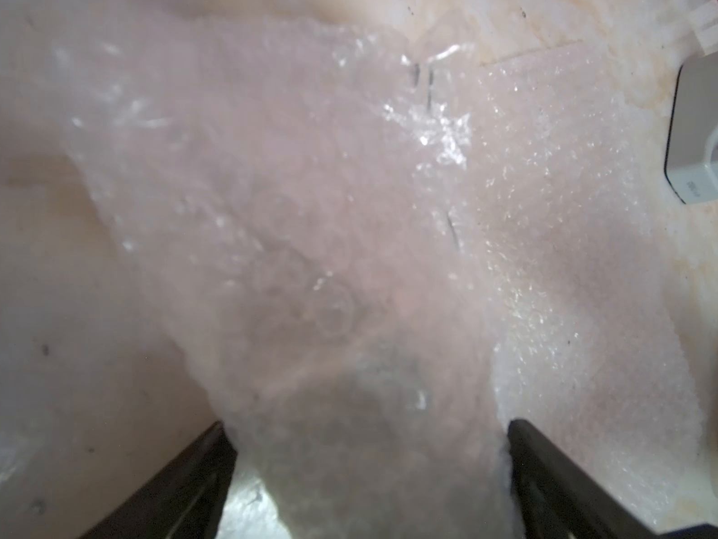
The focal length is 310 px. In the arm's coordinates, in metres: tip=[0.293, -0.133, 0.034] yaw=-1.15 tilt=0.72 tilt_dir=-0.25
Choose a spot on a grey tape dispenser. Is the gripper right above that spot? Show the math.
Grey tape dispenser: pixel (715, 137)
Where the gripper would land: (337, 409)
Error right in the picture ≈ 0.296 m
Error up in the picture ≈ 0.149 m
Picture right, in the arm's axes = (cos(yaw), sin(yaw)) = (cos(-1.15), sin(-1.15)) = (0.408, -0.913)
Picture up, in the arm's axes = (-sin(yaw), cos(yaw)) = (0.913, 0.408)
Move = error right × picture right + error up × picture up = 0.296 × (0.408, -0.913) + 0.149 × (0.913, 0.408) = (0.257, -0.209) m
New position = tip + move = (0.293, -0.133) + (0.257, -0.209) = (0.550, -0.342) m
Distance to move = √(0.257² + (-0.209)²) = 0.331 m
Lined up (within 0.02 m)? 0.331 ≥ 0.02, so no
